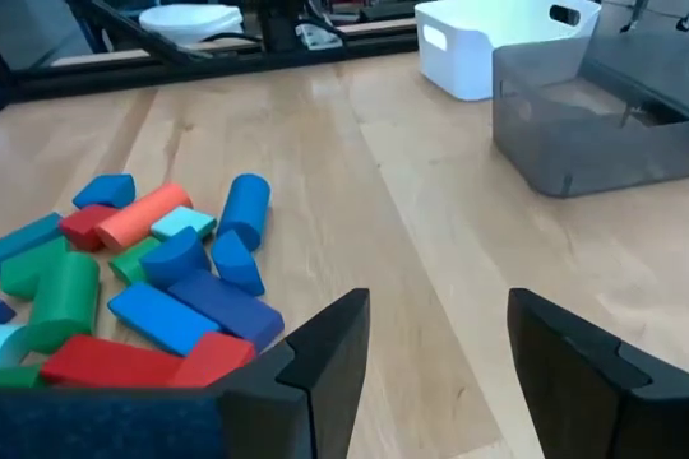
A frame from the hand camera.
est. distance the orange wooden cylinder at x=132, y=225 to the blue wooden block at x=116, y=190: 0.060m.
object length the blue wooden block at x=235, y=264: 0.045m.
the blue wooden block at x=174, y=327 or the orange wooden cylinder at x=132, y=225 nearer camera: The blue wooden block.
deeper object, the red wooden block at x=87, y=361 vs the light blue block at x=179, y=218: The light blue block.
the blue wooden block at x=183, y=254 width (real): 0.026m.
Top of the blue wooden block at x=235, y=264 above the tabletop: 0.029m.
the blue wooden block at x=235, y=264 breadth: 0.021m.
